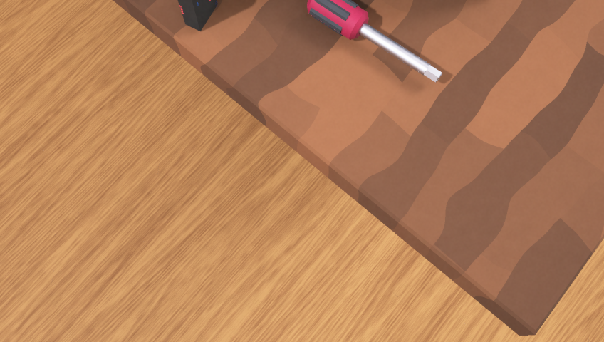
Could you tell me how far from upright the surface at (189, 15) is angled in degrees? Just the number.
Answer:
0
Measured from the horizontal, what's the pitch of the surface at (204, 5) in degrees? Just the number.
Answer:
90
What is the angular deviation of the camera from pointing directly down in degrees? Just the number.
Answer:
17
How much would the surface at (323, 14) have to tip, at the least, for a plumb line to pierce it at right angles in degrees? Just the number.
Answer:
53
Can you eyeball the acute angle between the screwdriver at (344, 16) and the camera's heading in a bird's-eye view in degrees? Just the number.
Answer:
59
